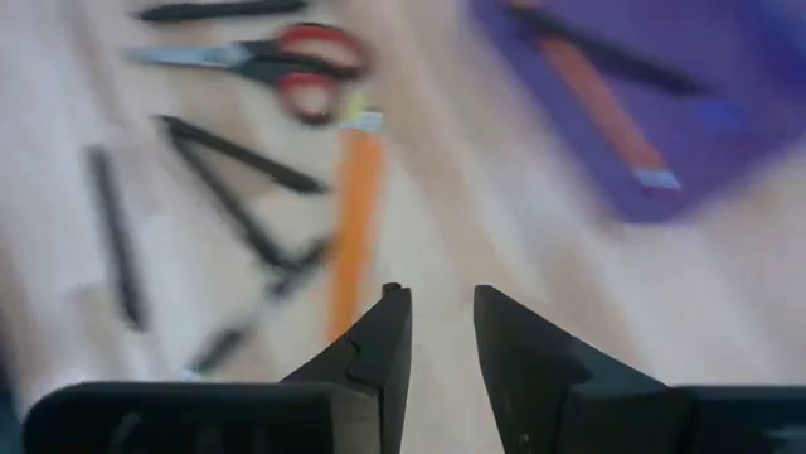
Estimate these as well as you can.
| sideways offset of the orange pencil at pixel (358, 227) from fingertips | Left by 4.3 cm. |
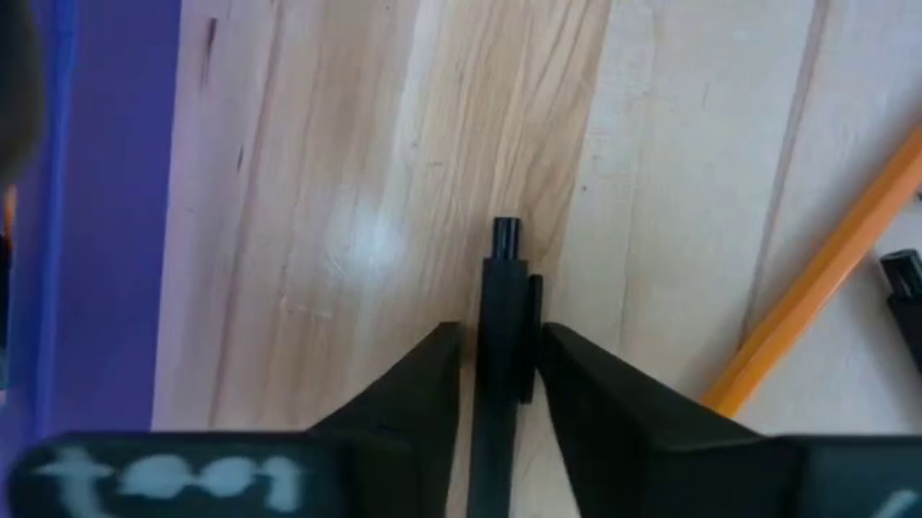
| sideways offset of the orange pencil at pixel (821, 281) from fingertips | Right by 5.8 cm. |
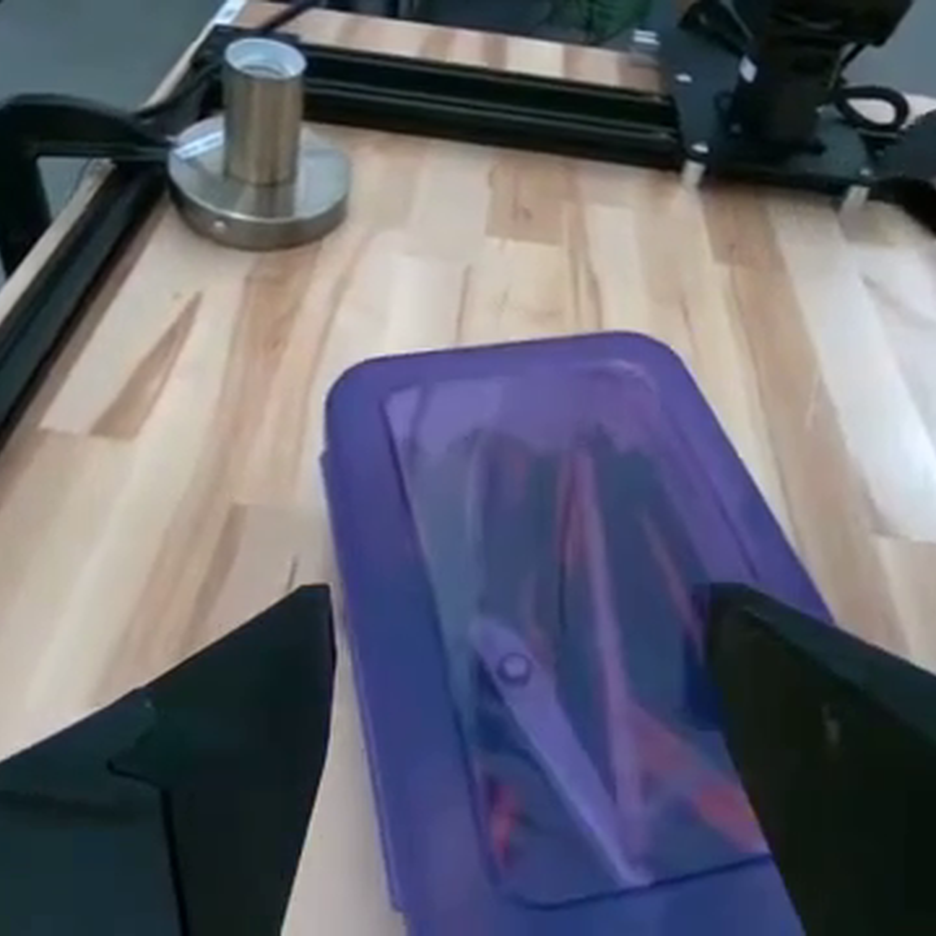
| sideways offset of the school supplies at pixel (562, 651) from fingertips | Right by 2.0 cm. |
